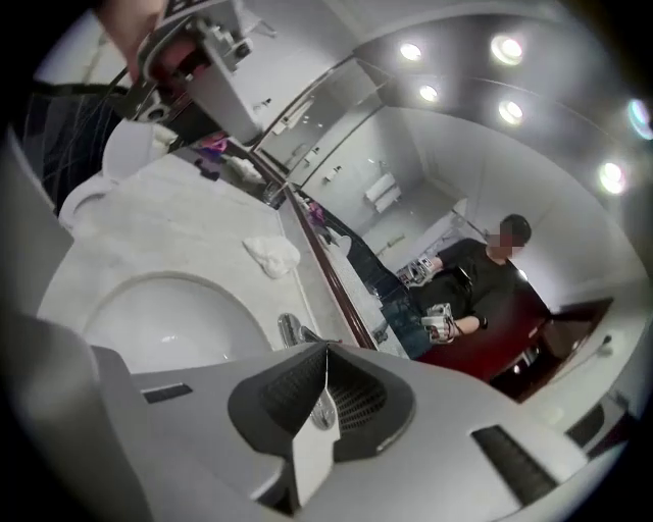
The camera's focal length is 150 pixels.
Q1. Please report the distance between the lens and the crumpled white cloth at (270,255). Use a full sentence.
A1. Judging by eye, the crumpled white cloth at (270,255) is 0.436 m from the camera.

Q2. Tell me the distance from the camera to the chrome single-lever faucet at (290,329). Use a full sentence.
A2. In camera coordinates, the chrome single-lever faucet at (290,329) has a depth of 0.339 m.

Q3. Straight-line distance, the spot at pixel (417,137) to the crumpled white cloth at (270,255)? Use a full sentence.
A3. In the real scene, the spot at pixel (417,137) and the crumpled white cloth at (270,255) are separated by 1.840 m, point to point.

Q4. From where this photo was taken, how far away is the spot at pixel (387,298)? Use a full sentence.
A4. The camera is separated from the spot at pixel (387,298) by 2.300 m.

